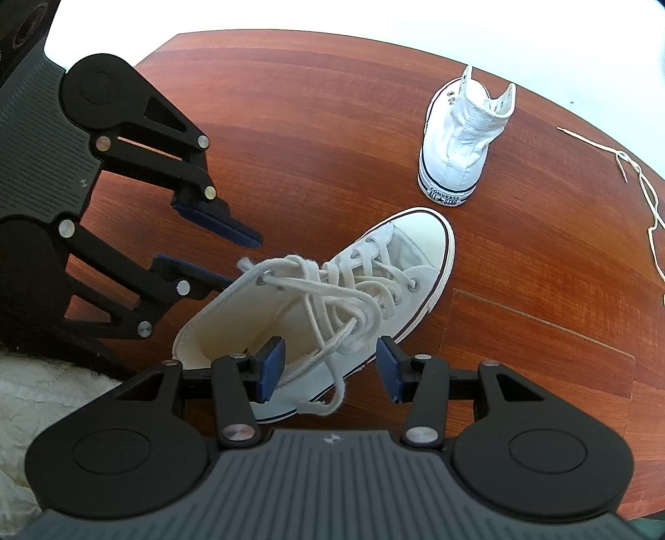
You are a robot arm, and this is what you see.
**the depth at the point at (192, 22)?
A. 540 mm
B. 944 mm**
A. 540 mm

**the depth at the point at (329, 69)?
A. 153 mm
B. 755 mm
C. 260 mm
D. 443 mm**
D. 443 mm

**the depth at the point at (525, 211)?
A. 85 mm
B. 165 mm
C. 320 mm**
C. 320 mm

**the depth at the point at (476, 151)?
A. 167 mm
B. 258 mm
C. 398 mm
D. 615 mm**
B. 258 mm

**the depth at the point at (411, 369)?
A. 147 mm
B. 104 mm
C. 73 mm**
B. 104 mm

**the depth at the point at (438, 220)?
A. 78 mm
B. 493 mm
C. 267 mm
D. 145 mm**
C. 267 mm

